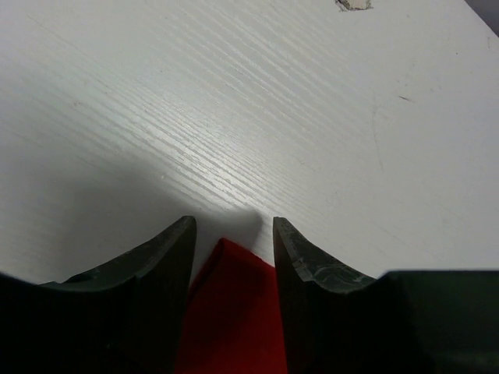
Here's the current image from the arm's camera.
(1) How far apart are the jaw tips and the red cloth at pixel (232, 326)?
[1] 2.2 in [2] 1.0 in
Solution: [1] 2.2 in
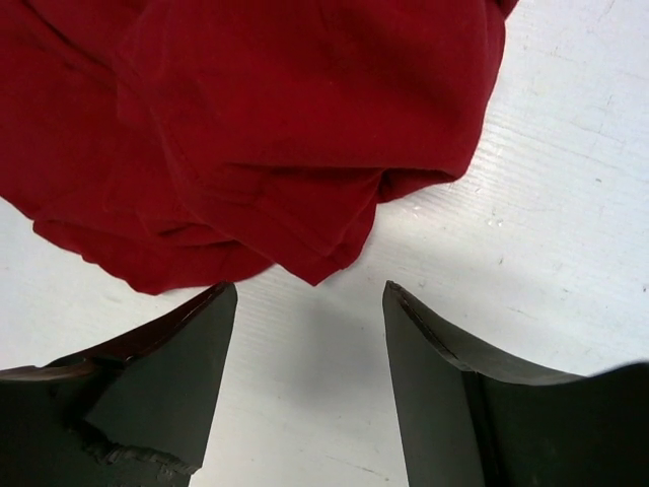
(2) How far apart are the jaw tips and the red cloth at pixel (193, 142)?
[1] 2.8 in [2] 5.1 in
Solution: [1] 2.8 in
